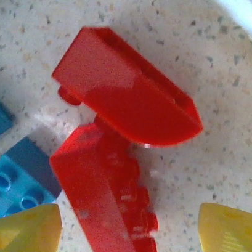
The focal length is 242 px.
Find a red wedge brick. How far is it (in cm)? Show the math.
Location: (124, 105)
Opposite edges: (66, 51), (195, 135)
Apparent size = sqrt((195 - 66)^2 + (135 - 51)^2) = 154 px
Real size ≈ 4.7 cm
Distance from the camera = focal length * real size / apparent size = 242 * 4.7 / 154 = 7.4 cm
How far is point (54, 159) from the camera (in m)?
0.088
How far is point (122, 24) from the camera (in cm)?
9.6
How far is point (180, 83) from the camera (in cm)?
10.1
